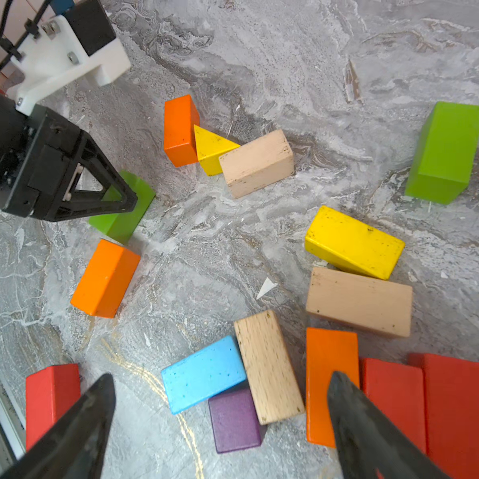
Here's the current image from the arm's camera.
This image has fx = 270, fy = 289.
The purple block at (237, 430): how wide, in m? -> A gripper closing on the purple block at (237, 430) needs an opening of about 0.030 m.
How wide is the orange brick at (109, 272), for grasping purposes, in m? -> The orange brick at (109, 272) has a width of 0.038 m.
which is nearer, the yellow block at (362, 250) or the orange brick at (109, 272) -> Of the yellow block at (362, 250) and the orange brick at (109, 272), the one in front from the camera's view is the yellow block.
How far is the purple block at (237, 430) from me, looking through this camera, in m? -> The camera's distance to the purple block at (237, 430) comes out to 0.169 m.
